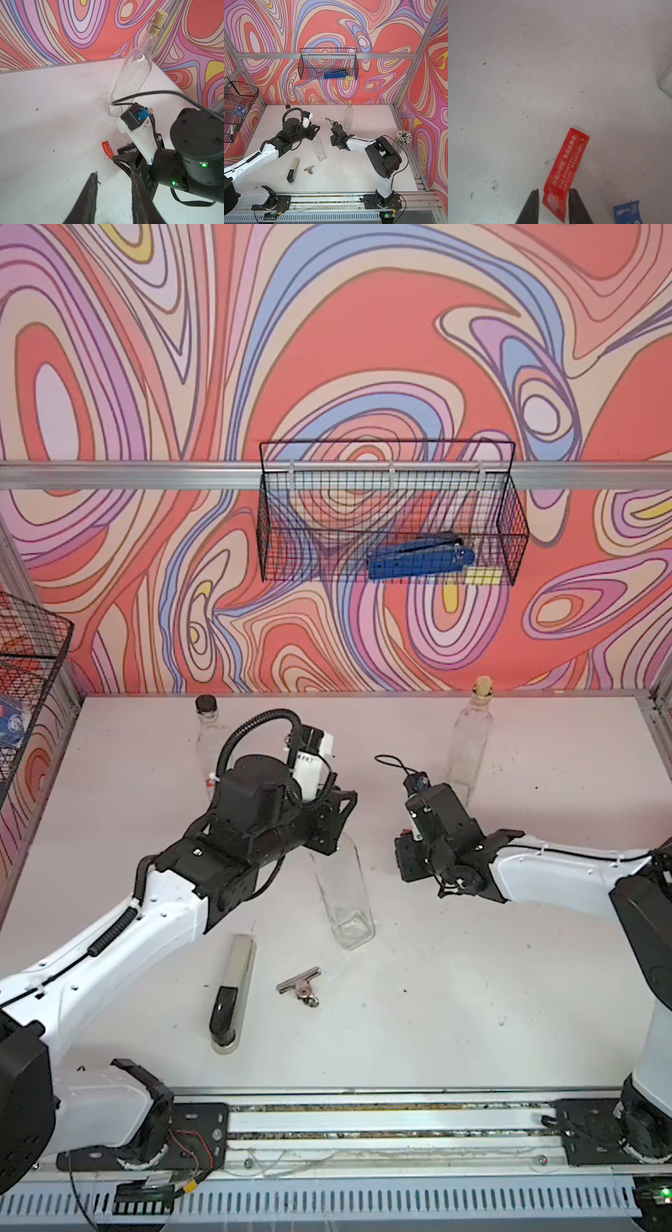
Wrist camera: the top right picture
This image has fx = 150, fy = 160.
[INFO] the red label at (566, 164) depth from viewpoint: 134 mm.
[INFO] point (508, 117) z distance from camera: 151 mm.
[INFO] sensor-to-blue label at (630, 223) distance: 121 mm.
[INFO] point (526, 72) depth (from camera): 164 mm.
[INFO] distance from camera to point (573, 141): 138 mm.
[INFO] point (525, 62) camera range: 167 mm.
